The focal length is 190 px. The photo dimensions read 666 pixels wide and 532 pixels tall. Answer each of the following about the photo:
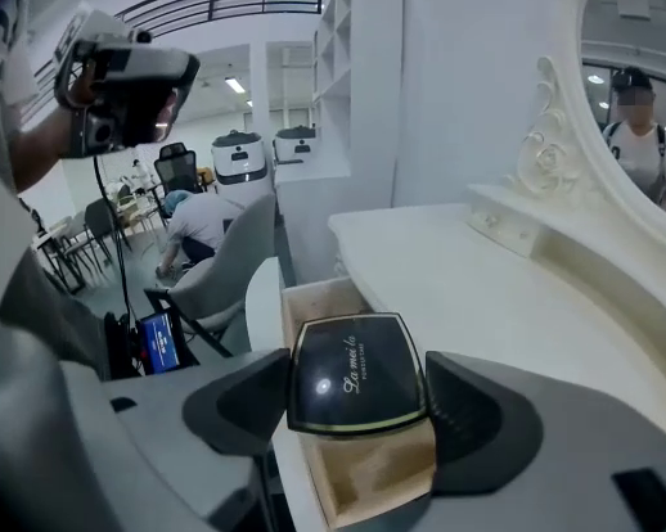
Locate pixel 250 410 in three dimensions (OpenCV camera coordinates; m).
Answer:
(-0.033, 0.055, 0.063)

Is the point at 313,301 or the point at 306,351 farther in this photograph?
the point at 313,301

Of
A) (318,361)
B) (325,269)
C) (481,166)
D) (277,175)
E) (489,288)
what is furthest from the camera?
(325,269)

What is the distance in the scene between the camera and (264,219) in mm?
539

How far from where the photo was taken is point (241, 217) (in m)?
0.445

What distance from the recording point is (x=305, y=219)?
0.972 metres

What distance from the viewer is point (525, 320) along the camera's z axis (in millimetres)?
165

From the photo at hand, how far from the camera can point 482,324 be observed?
0.174 metres

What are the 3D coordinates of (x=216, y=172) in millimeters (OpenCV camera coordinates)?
(-1227, -940, 1761)

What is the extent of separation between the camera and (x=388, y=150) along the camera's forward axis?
0.841 m

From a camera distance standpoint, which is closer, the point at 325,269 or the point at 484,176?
the point at 484,176

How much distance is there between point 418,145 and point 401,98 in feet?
0.918

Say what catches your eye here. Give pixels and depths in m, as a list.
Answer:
- black square makeup compact (354, 374): 0.087 m

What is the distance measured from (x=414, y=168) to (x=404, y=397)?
912mm

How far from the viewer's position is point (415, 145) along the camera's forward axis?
710 millimetres

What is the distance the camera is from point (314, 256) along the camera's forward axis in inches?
44.03

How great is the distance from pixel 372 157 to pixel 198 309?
0.934 meters

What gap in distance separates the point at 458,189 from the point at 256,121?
271.9 centimetres
